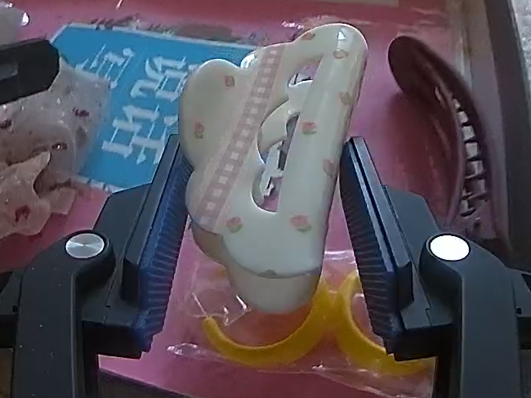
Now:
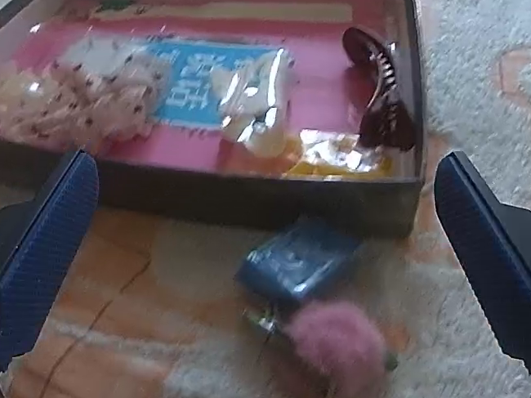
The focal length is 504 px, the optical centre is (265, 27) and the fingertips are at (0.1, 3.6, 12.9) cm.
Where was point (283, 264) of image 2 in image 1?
out of view
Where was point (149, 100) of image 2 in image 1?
[66, 156]
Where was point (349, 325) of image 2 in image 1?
out of view
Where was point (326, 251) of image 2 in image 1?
out of view
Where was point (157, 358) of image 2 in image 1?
out of view
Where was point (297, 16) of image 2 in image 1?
out of view
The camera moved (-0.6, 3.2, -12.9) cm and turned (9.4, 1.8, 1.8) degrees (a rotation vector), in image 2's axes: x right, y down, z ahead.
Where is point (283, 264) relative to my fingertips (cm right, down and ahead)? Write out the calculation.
Match in image 1: out of view, so can't triangulate
Estimated depth ≈ 17.3 cm
Right of the camera ≈ 0.7 cm
Down from the camera ≈ 8.9 cm
From the fingertips = (right, down, depth) - fingertips = (0.7, 8.9, 17.3) - (0.1, 3.6, 12.9) = (0.6, 5.3, 4.4) cm
Between the fingers? no
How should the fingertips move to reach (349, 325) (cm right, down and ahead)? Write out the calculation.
Match in image 1: out of view, so can't triangulate
Estimated depth ≈ 14.1 cm
Right of the camera ≈ 2.7 cm
Down from the camera ≈ 9.7 cm
From the fingertips = (right, down, depth) - fingertips = (2.7, 9.7, 14.1) - (0.1, 3.6, 12.9) = (2.6, 6.1, 1.2) cm
Between the fingers? no
